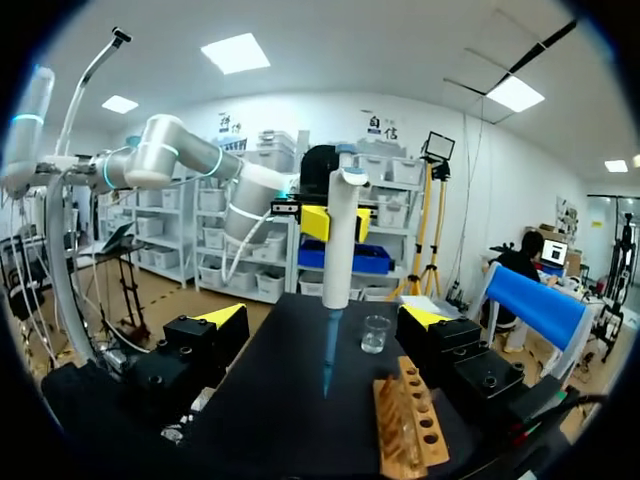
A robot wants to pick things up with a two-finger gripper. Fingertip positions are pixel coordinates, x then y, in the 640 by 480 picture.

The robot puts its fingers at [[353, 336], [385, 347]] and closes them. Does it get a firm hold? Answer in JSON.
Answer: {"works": false, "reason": "slips"}

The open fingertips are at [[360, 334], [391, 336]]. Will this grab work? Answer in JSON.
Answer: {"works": true}

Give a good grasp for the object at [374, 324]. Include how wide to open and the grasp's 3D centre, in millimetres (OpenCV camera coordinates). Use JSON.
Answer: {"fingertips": [[359, 328], [392, 334]], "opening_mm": 86, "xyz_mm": [128, 245, 478]}

